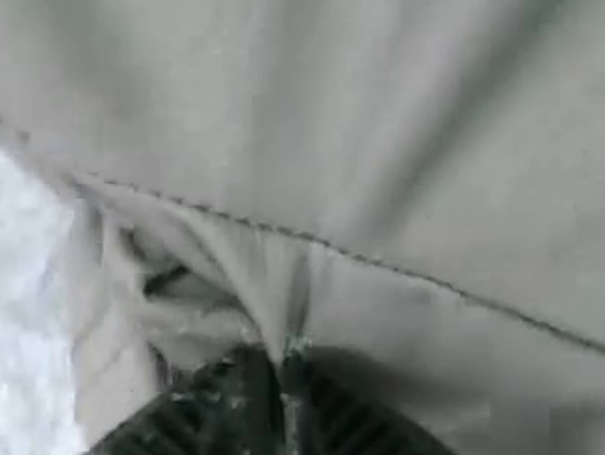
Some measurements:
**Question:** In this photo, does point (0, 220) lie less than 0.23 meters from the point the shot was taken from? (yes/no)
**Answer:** yes

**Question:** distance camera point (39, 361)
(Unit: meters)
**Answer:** 0.16 meters

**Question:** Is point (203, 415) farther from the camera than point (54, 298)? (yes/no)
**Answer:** no

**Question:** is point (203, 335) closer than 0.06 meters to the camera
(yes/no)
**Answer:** no

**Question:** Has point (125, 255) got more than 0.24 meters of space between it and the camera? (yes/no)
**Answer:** no

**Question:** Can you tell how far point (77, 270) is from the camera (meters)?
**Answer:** 0.14 meters

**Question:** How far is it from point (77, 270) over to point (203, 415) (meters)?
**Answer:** 0.04 meters

